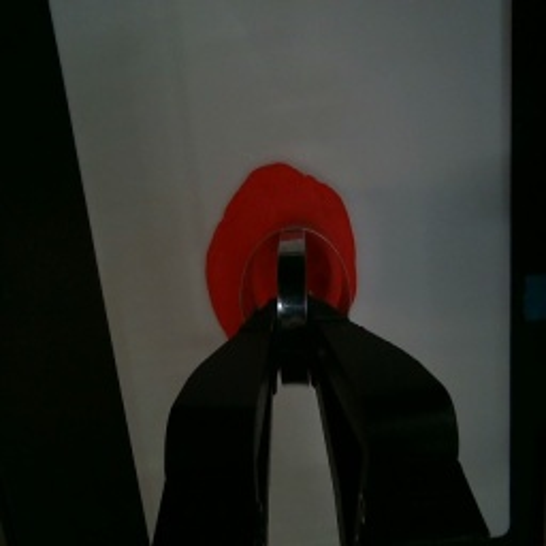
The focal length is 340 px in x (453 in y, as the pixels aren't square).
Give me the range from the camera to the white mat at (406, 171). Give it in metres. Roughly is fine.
approx. 0.20 metres
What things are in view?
Black gripper, metal ring-shaped tool, flat red piece, white board
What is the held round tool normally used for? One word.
Cutting
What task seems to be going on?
The gripper seems to be pressing a round cutter into flat red dough.
